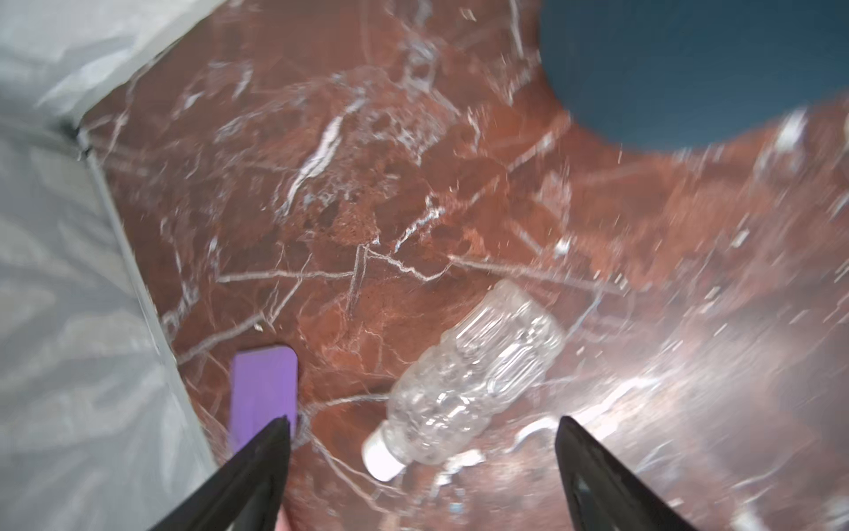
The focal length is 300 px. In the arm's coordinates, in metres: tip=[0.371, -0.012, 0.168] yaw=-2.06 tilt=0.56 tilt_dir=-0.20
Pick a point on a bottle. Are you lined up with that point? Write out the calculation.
Bottle: at (496, 352)
Where the gripper would land: (450, 357)
Offset right in the picture ≈ 0.029 m
Offset up in the picture ≈ 0.004 m
Picture right, in the arm's axes = (cos(yaw), sin(yaw)) = (cos(-2.06), sin(-2.06)) = (-0.470, -0.883)
Picture up, in the arm's axes = (-sin(yaw), cos(yaw)) = (0.883, -0.470)
Move = offset right * picture right + offset up * picture up = 0.029 * (-0.470, -0.883) + 0.004 * (0.883, -0.470) = (-0.010, -0.027) m
Goal = tip + move = (0.371, -0.012) + (-0.010, -0.027) = (0.361, -0.039) m
Length of the move = sqrt((-0.010)^2 + (-0.027)^2) = 0.029 m
Lined up (within 0.02 m)? 0.029 >= 0.02, so no
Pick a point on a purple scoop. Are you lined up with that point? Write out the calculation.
Purple scoop: at (263, 373)
Where the gripper would land: (450, 357)
Offset right in the picture ≈ -0.171 m
Offset up in the picture ≈ -0.030 m
Picture right, in the arm's axes = (cos(yaw), sin(yaw)) = (cos(-2.06), sin(-2.06)) = (-0.470, -0.883)
Picture up, in the arm's axes = (-sin(yaw), cos(yaw)) = (0.883, -0.470)
Move = offset right * picture right + offset up * picture up = -0.171 * (-0.470, -0.883) + (-0.030) * (0.883, -0.470) = (0.054, 0.165) m
Goal = tip + move = (0.371, -0.012) + (0.054, 0.165) = (0.425, 0.153) m
Length of the move = sqrt(0.054^2 + 0.165^2) = 0.174 m
Lined up (within 0.02 m)? 0.174 >= 0.02, so no
